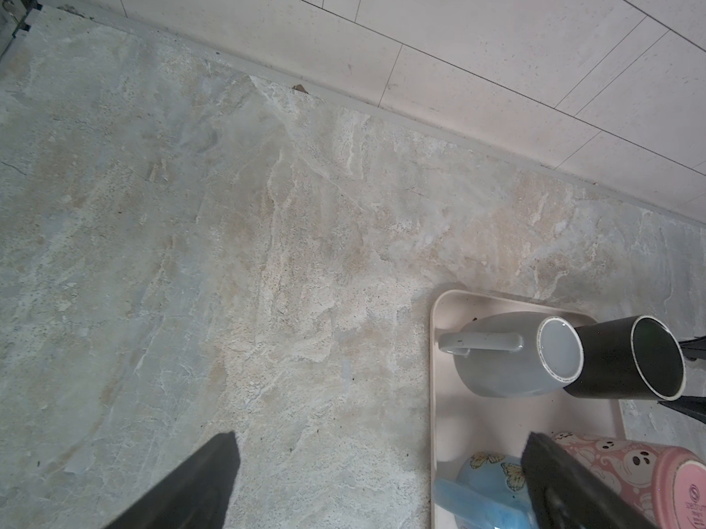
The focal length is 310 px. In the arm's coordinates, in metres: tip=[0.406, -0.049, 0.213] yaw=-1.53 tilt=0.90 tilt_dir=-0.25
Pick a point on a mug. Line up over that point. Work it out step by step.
Mug: pixel (622, 360)
Where the gripper would land: (298, 422)
Offset right in the picture ≈ 0.309 m
Offset up in the picture ≈ 0.050 m
Picture right, in the arm's axes = (cos(yaw), sin(yaw)) = (cos(-1.53), sin(-1.53)) = (0.041, -0.999)
Picture up, in the arm's axes = (-sin(yaw), cos(yaw)) = (0.999, 0.041)
Move = offset right × picture right + offset up × picture up = 0.309 × (0.041, -0.999) + 0.050 × (0.999, 0.041) = (0.063, -0.307) m
Target = tip + move = (0.406, -0.049) + (0.063, -0.307) = (0.469, -0.356) m
Distance to move = √(0.063² + (-0.307)²) = 0.313 m
Lined up already (within 0.02 m)? 0.313 ≥ 0.02, so no
